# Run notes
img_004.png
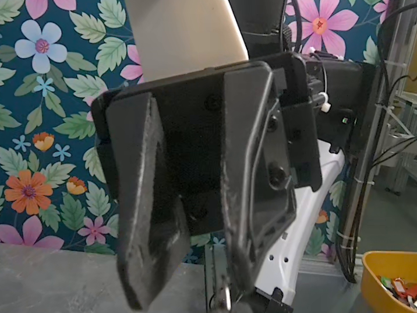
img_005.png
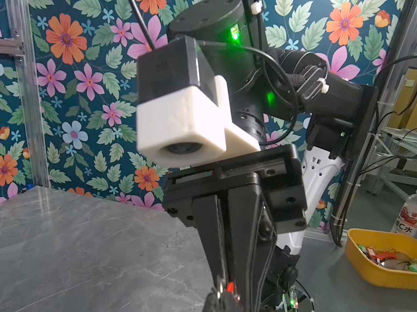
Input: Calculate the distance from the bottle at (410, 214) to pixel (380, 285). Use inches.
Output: I get 11.2 inches.
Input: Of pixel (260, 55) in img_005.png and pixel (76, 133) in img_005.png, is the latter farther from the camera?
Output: Yes.
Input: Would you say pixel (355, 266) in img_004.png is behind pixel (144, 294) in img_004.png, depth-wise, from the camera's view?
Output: Yes.
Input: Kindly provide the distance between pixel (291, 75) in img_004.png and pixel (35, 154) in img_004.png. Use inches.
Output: It comes to 27.1 inches.
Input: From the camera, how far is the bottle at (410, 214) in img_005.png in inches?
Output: 28.0 inches, roughly.
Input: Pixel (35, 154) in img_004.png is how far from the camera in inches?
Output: 30.5 inches or so.
